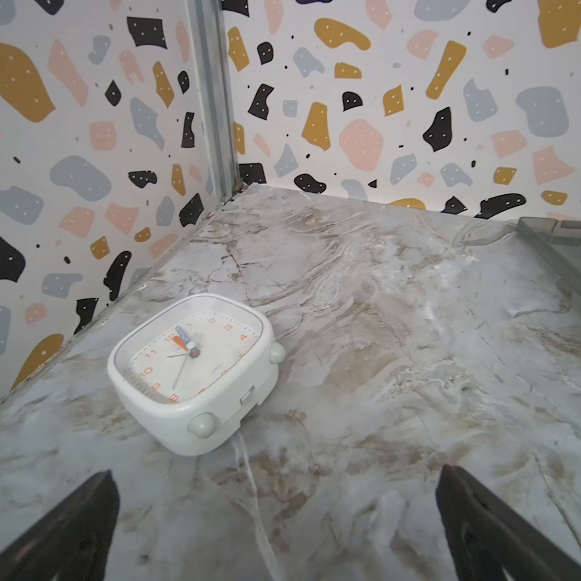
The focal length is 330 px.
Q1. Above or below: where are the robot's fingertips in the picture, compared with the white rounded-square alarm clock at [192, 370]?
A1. below

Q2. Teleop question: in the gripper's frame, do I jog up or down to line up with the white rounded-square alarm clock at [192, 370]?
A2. down

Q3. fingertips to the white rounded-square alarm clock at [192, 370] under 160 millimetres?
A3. yes

